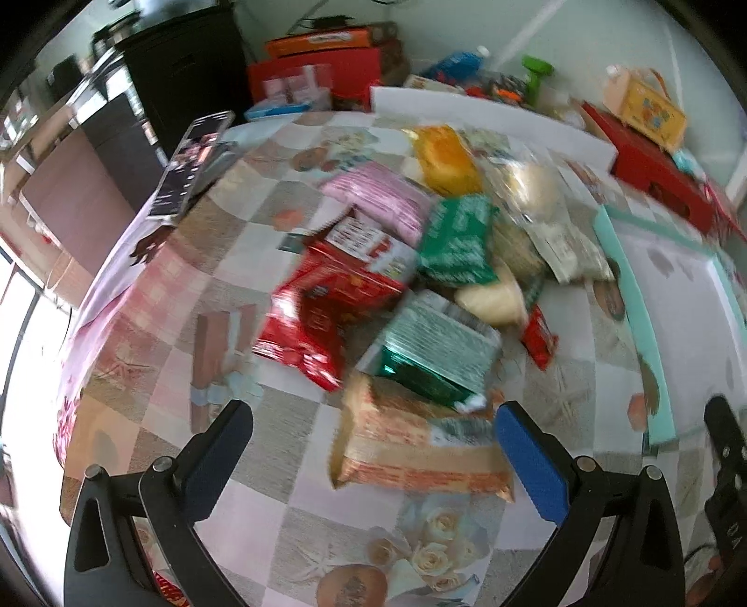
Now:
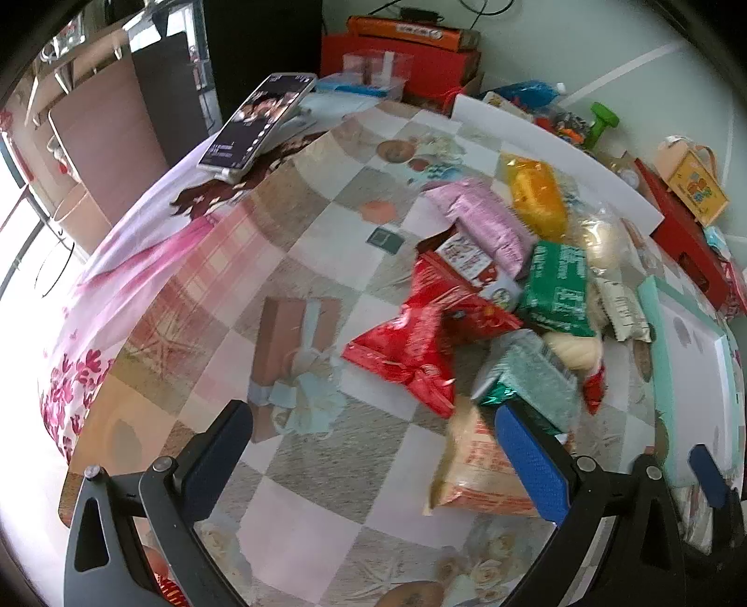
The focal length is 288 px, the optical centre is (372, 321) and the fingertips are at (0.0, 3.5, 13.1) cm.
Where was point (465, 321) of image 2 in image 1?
[334, 296]
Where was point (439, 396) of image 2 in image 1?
[323, 372]
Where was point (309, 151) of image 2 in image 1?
[223, 182]
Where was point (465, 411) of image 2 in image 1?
[358, 384]
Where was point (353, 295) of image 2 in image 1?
[265, 298]
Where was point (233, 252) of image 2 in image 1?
[167, 284]
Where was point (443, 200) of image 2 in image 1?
[336, 190]
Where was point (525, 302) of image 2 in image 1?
[418, 264]
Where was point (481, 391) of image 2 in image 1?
[369, 361]
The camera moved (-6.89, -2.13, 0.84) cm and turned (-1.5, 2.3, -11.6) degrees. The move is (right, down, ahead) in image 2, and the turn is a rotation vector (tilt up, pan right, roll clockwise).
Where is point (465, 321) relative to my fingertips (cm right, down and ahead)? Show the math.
Match in image 1: (334, 296)
Lens distortion: small
With the camera's turn undone = (334, 296) rotated by (1.5, -2.3, 11.6) degrees = (329, 280)
Shift in x = 329 − 465 = -136 px
Pixels from centre = 329 − 372 = -43 px
Depth = (focal length × move right − pixels from centre × move ahead) / shift = (288 × (-6.89) − (-43) × 0.84) / (-136) = (-1984.32 − (-36.12)) / (-136) = -1948.2 / (-136) = 14.3 cm
Right of the camera ≈ 4.8 cm
Down from the camera ≈ 0.0 cm
From the fingertips = (right, down, depth) − fingertips = (4.8, 0.0, 14.3) − (0.0, 3.5, 13.1) = (4.8, -3.5, 1.2) cm
Between the fingers? no
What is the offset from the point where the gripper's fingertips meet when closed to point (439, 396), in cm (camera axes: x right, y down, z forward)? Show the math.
Match in image 1: (323, 372)
Lens distortion: small
With the camera's turn undone = (323, 372) rotated by (1.5, -2.3, 11.6) degrees = (303, 353)
Shift in x = 303 − 439 = -136 px
Pixels from centre = 303 − 372 = -69 px
Depth = (focal length × move right − pixels from centre × move ahead) / shift = (288 × (-6.89) − (-69) × 0.84) / (-136) = (-1984.32 − (-57.96)) / (-136) = -1926.36 / (-136) = 14.2 cm
Right of the camera ≈ 3.5 cm
Down from the camera ≈ 3.8 cm
From the fingertips = (right, down, depth) − fingertips = (3.5, 3.8, 14.2) − (0.0, 3.5, 13.1) = (3.5, 0.3, 1.1) cm
Between the fingers? maybe
